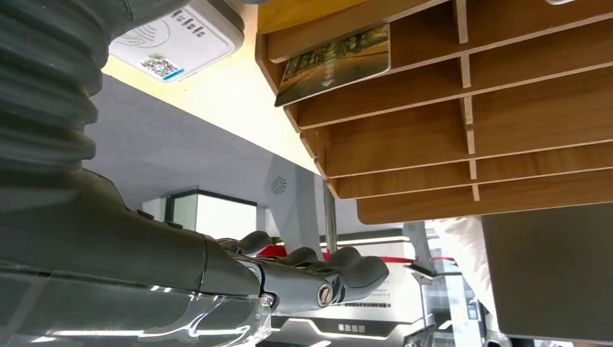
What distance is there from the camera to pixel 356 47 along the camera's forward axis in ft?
0.47

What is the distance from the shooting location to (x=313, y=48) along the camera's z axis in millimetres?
157

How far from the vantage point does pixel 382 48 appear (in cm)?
13.3

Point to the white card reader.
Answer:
[178,40]

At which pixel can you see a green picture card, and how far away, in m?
[334, 62], 0.143 m

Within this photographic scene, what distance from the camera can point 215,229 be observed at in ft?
6.87

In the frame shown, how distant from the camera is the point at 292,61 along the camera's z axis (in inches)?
6.36

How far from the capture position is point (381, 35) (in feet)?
0.46

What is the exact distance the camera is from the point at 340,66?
5.49 inches
